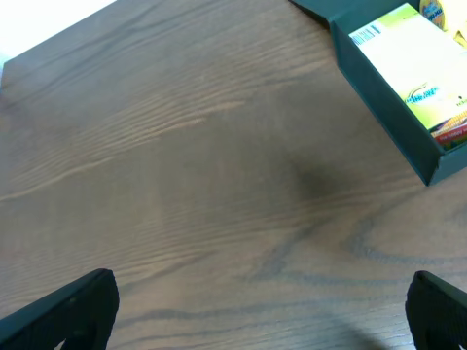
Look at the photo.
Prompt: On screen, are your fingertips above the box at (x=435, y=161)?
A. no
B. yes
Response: A. no

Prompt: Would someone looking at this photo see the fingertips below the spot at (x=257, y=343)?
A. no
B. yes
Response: A. no

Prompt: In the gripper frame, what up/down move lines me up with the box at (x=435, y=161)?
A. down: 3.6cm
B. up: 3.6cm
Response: A. down: 3.6cm

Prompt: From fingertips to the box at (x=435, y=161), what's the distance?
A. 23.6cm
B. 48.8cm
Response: A. 23.6cm

